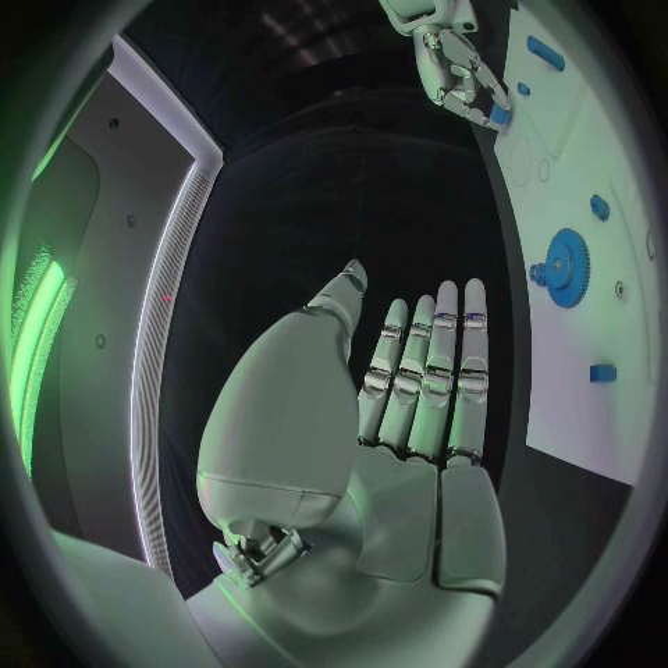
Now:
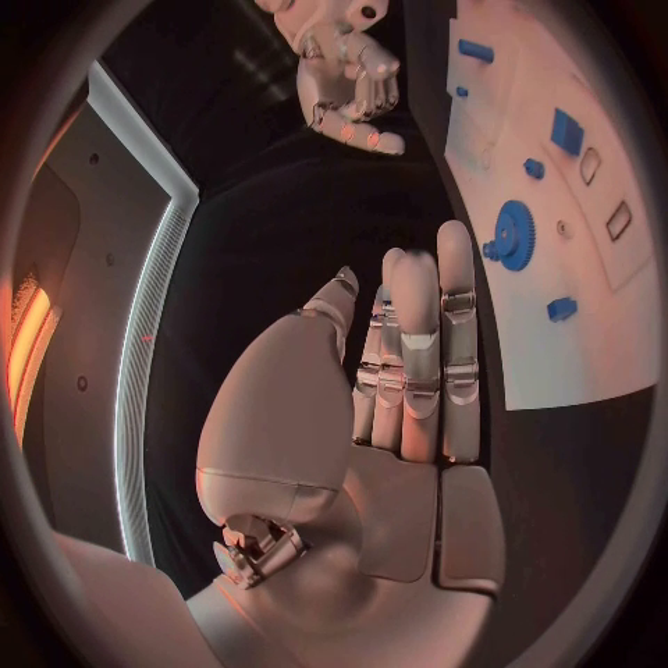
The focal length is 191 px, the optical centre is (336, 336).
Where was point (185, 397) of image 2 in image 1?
[202, 362]
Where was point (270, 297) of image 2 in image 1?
[293, 270]
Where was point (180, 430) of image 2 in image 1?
[195, 394]
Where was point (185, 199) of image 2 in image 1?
[209, 161]
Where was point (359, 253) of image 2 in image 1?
[387, 237]
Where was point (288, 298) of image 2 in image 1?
[311, 273]
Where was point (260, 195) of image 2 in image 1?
[288, 161]
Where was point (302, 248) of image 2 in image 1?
[330, 222]
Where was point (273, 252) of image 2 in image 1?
[299, 223]
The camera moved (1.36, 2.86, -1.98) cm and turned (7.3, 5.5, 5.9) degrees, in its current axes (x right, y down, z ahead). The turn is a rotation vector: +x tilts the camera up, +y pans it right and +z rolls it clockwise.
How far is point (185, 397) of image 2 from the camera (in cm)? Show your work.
Same point in image 1: (202, 362)
Lens distortion: too large to triangulate
Depth by eye: about 64.0 cm
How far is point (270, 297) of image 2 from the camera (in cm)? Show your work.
Same point in image 1: (293, 270)
Lens distortion: too large to triangulate
Depth by eye: about 60.8 cm
